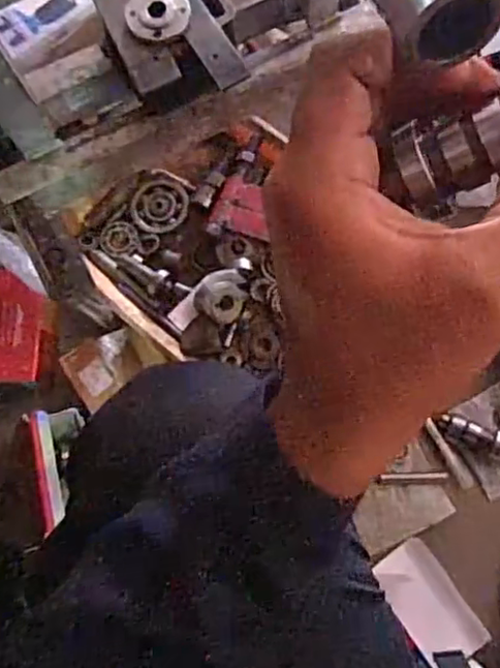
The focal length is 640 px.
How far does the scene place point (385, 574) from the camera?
2.224 feet

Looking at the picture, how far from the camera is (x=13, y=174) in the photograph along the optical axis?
60.9 cm

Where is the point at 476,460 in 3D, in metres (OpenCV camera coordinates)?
(0.251, 0.137, 0.706)

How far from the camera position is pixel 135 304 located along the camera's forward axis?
752 mm

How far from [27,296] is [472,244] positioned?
2.045 feet

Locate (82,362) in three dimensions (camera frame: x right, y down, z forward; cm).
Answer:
(-18.4, 3.0, 72.2)

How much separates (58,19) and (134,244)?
0.26m

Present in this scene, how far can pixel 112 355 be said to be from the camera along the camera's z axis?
72.9 cm

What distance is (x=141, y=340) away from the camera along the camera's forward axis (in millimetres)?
755

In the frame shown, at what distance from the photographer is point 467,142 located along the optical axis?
202 mm

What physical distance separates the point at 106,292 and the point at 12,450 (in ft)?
0.65

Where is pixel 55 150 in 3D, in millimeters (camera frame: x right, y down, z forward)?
(-180, -172, 595)

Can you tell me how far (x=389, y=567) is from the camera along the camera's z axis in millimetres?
686

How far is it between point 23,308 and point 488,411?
20.87 inches

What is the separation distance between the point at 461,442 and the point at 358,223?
1.899 feet

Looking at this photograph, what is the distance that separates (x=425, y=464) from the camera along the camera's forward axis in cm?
71.5

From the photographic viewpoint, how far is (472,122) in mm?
200
